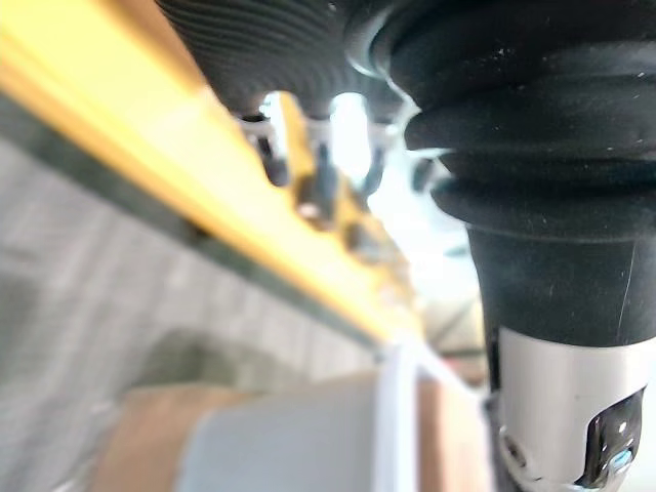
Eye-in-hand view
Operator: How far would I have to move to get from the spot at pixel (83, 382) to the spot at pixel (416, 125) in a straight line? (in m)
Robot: 0.55 m
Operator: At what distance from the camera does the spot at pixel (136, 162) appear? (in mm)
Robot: 393 mm
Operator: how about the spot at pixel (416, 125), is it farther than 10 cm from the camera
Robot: No
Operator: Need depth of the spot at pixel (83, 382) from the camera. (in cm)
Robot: 42 cm
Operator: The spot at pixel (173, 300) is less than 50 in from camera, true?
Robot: Yes
